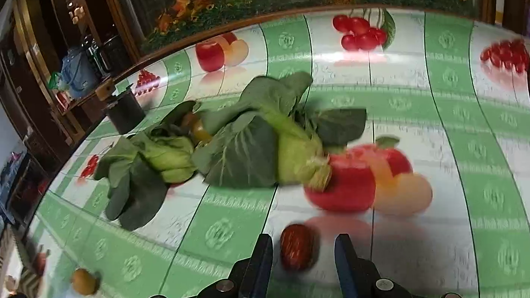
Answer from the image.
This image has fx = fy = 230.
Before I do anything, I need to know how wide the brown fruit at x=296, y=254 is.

1.8 centimeters

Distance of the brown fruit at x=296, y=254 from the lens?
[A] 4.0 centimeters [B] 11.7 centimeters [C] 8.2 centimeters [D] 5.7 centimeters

[B] 11.7 centimeters

